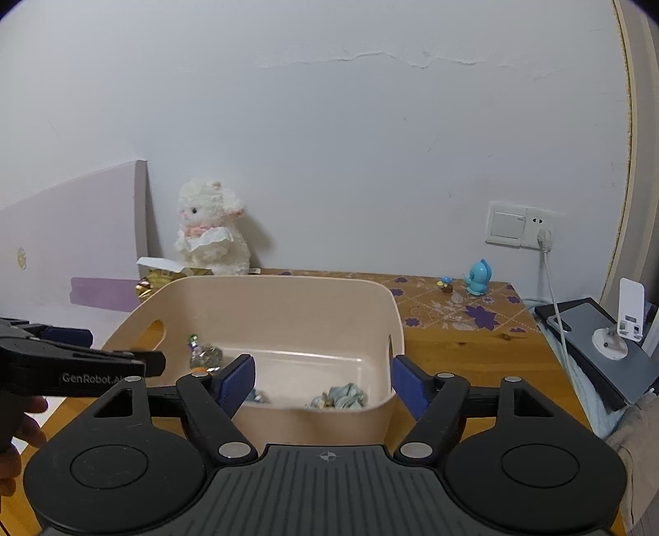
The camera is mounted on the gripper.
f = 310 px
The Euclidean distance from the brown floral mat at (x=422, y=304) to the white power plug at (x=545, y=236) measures 0.323 meters.
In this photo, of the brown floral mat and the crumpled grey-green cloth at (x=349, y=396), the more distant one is the brown floral mat.
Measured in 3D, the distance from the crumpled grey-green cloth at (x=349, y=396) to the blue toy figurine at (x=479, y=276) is 0.377 meters.
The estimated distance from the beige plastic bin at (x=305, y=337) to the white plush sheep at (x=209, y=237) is 0.285 meters.
